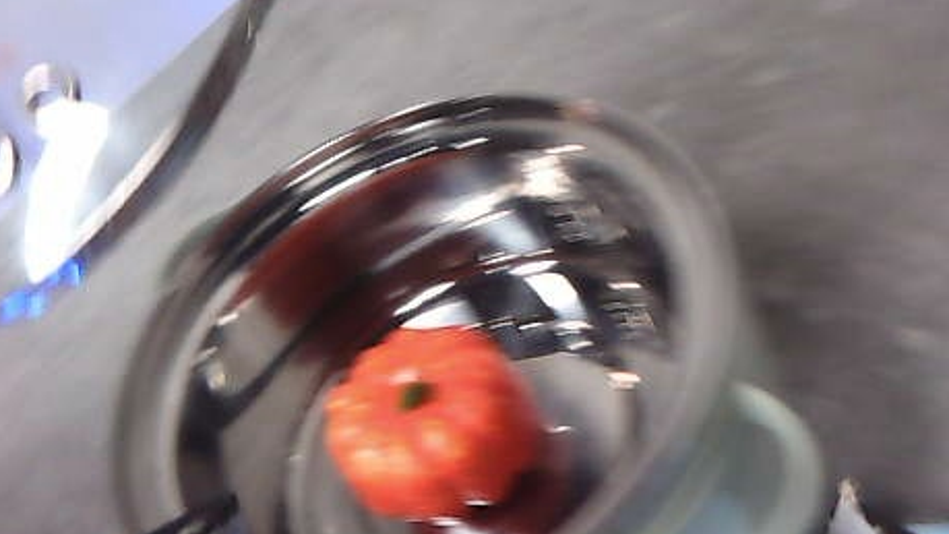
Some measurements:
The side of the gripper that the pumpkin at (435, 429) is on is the left.
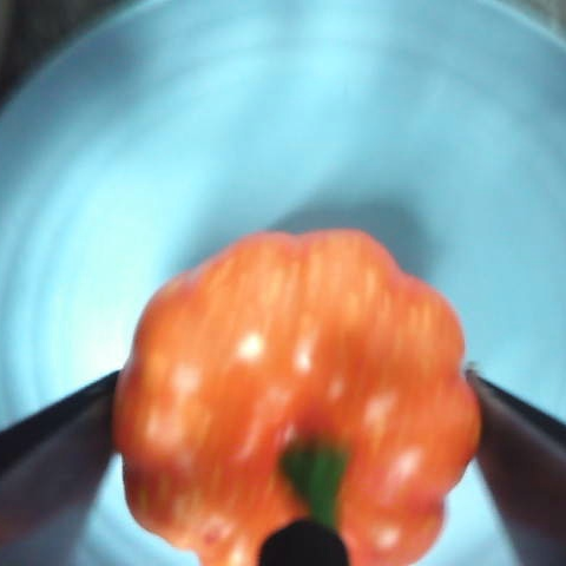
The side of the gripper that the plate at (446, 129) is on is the right.
